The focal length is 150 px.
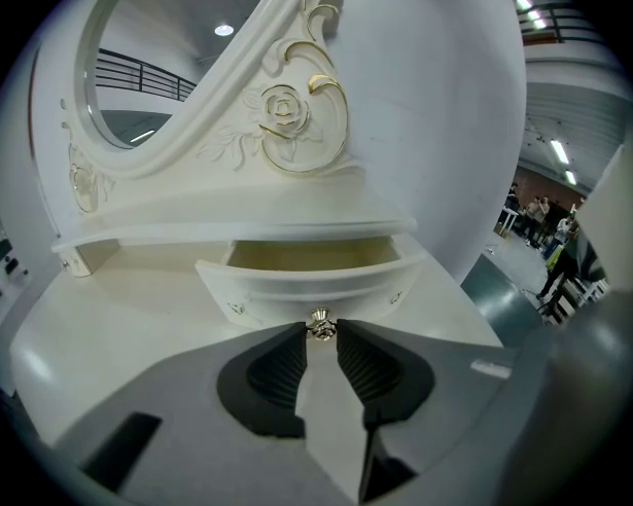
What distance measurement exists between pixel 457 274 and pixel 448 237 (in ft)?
0.775

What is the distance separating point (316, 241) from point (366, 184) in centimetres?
21.3

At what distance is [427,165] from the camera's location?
0.248 meters

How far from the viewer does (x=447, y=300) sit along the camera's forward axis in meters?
0.163

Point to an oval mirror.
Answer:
[147,79]

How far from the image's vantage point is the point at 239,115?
153 mm

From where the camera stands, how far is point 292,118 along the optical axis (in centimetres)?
15.0

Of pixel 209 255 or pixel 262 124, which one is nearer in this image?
pixel 262 124

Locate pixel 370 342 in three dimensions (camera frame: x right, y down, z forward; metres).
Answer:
(0.029, 0.049, 0.075)

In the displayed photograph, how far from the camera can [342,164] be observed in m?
0.207

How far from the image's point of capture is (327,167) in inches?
8.08

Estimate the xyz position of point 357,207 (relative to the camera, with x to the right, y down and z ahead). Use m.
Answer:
(0.041, -0.045, 0.147)

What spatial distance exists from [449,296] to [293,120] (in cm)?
30.1

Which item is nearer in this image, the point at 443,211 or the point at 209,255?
the point at 209,255

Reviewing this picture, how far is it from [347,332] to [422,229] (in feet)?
1.167

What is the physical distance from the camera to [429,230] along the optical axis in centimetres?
33.9

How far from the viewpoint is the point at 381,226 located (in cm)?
12.1
